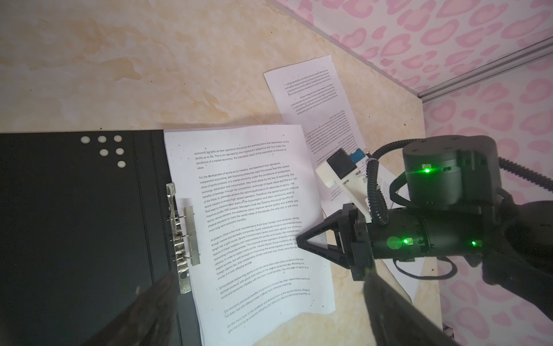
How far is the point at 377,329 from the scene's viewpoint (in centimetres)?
8.3

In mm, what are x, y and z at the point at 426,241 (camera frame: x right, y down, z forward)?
(174, 71, 212)

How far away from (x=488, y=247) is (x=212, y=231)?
301 millimetres

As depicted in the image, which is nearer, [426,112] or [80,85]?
[80,85]

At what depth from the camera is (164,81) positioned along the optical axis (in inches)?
10.62

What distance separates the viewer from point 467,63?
576 millimetres

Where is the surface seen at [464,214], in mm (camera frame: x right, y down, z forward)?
(205, 41, 202)

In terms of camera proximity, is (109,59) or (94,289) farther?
(109,59)

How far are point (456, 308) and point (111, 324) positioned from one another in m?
0.907

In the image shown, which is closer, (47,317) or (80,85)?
(47,317)

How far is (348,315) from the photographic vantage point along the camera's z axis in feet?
1.279

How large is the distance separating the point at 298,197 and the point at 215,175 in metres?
0.158

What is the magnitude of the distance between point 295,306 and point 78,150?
36.9cm

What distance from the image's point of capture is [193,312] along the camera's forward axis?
251 mm

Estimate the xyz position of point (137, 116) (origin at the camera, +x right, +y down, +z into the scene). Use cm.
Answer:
(-16.9, -6.7, 24.9)

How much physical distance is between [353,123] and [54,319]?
561 millimetres

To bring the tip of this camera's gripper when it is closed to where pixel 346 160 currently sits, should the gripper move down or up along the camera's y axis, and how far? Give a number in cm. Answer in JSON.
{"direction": "up", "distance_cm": 6.5}

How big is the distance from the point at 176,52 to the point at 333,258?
35.5 cm

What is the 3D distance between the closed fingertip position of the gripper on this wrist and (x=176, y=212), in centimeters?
19.8

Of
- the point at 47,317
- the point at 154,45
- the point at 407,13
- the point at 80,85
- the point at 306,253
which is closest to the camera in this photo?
the point at 47,317

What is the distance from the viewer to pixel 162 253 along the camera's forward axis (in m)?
0.243

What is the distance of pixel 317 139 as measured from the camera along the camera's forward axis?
40.3 cm

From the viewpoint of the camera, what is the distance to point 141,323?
6.9 centimetres

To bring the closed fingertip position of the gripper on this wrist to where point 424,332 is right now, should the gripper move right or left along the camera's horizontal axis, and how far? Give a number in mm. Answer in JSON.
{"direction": "right", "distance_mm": 49}

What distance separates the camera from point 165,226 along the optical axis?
248 mm

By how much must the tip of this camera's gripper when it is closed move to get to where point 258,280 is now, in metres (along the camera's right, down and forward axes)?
(-0.016, 0.106, 0.207)

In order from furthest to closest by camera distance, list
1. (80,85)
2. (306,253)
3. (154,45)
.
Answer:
(306,253) → (154,45) → (80,85)
